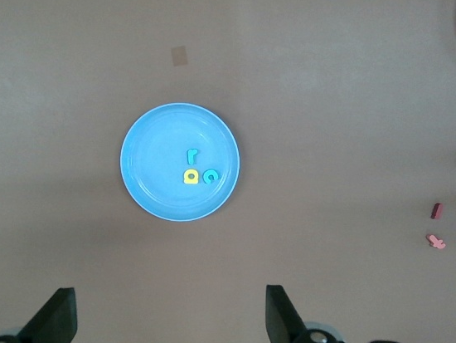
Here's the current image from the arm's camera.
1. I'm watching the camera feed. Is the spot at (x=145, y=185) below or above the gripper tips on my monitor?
above
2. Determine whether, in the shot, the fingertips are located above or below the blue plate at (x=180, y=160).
below
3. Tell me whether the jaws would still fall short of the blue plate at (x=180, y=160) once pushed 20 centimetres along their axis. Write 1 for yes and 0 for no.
1
